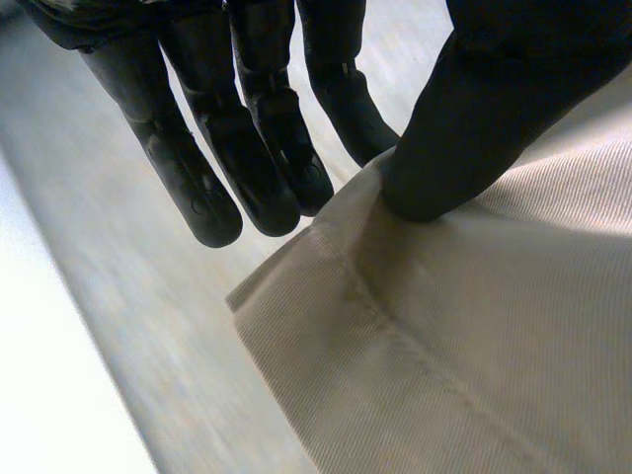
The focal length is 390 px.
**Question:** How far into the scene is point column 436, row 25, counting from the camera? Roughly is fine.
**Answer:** about 83 cm

